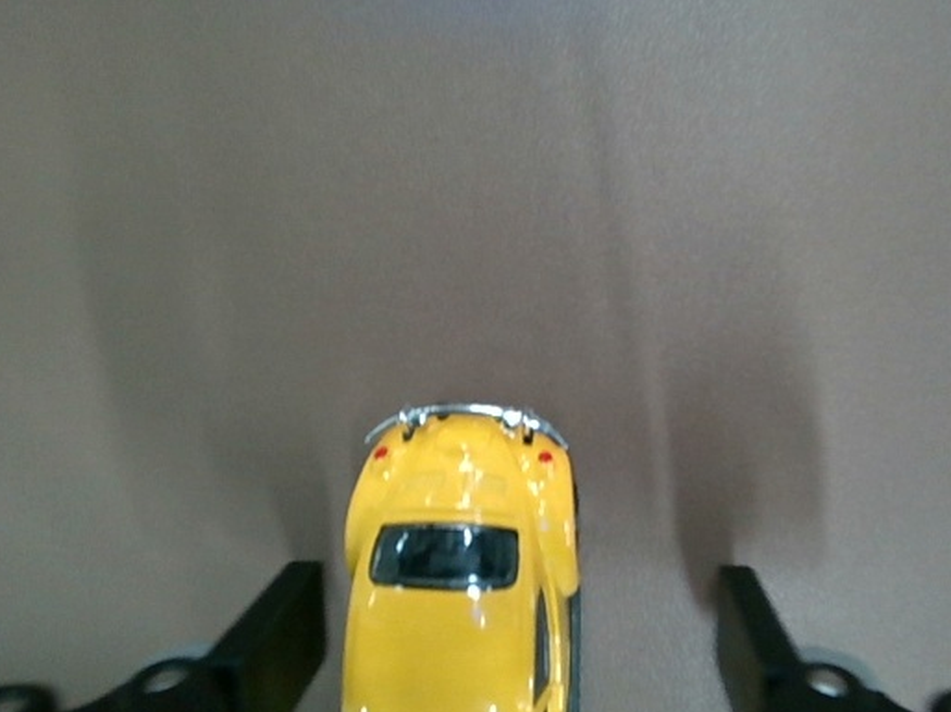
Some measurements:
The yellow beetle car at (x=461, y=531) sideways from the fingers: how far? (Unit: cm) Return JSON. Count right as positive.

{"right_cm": -0.9}

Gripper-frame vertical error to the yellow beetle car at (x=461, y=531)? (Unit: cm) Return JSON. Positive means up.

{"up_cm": 2.9}

